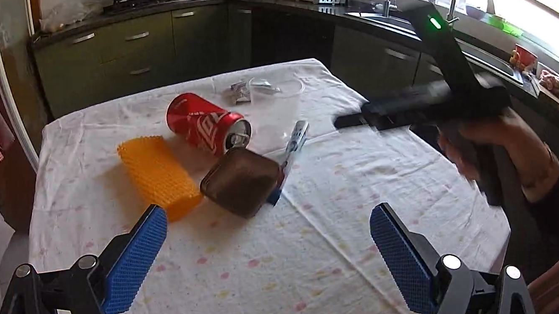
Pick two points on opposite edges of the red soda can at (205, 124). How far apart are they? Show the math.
Actual size ≈ 12.2 cm
Edge pixels: (167, 108), (248, 143)
Size in the image = √((248 - 167)² + (143 - 108)²) = 88 px
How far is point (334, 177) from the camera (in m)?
0.32
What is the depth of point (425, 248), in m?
0.07
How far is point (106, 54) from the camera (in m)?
1.23
